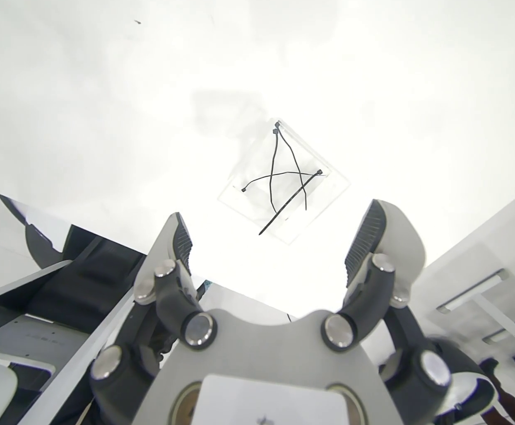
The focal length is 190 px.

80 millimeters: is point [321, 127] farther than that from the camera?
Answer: Yes
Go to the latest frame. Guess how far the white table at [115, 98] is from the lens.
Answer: Approx. 177 millimeters
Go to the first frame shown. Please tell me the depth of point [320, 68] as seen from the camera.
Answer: Approx. 155 millimeters
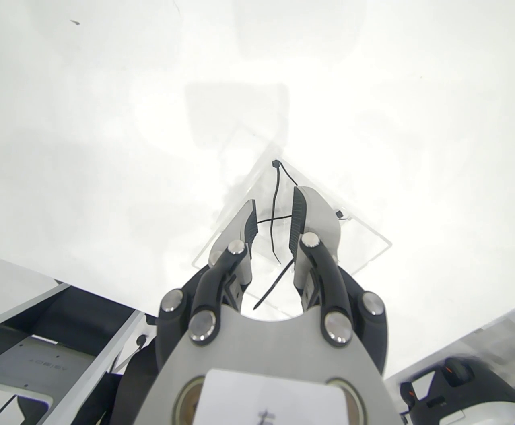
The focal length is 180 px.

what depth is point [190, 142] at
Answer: Approx. 129 millimeters
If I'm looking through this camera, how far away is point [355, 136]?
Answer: Approx. 124 millimeters
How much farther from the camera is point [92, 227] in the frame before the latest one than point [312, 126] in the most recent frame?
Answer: 126 millimeters
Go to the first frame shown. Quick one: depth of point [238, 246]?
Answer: Approx. 259 millimeters
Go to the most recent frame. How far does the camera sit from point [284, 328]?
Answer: Approx. 57 millimeters
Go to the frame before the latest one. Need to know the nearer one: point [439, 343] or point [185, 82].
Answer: Point [185, 82]
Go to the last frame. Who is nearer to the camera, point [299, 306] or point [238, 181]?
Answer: Point [238, 181]
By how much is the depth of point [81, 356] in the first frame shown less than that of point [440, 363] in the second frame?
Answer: 951 millimeters
